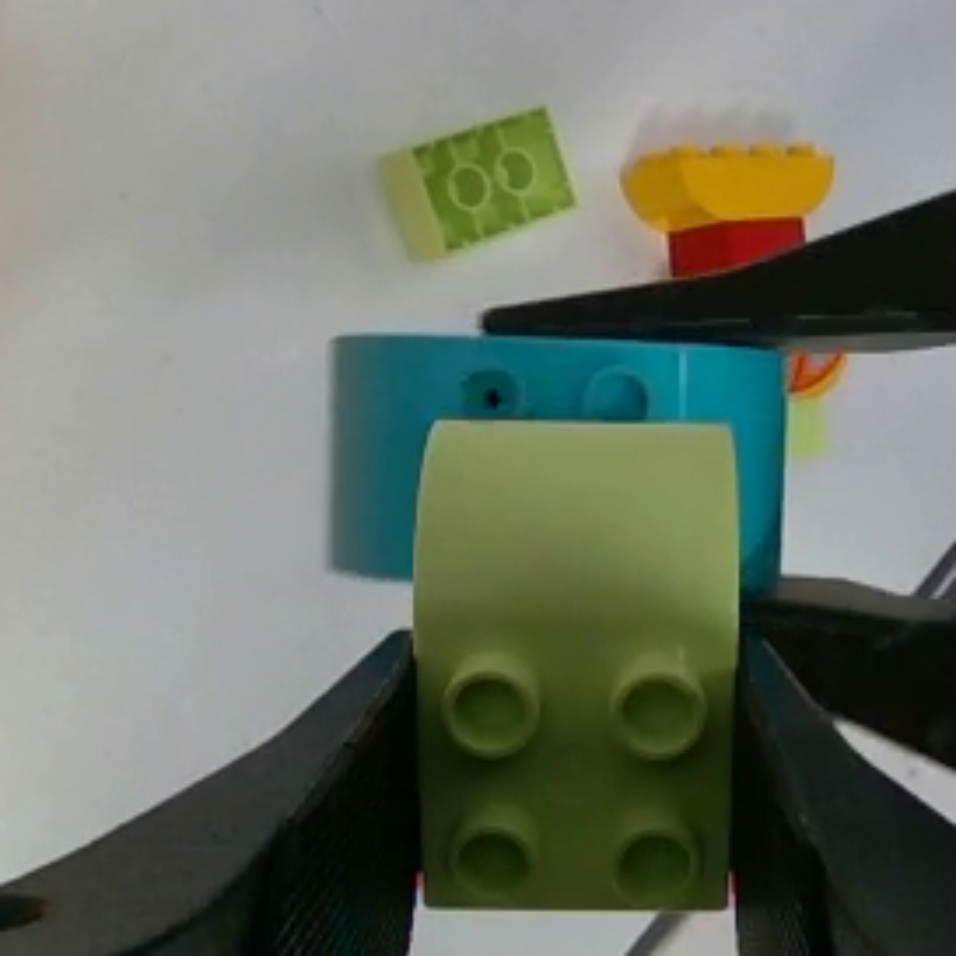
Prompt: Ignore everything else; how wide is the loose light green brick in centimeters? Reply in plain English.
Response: Probably around 3.1 centimeters.

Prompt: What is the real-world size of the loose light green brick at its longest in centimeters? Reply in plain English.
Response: Maybe 5.2 centimeters.

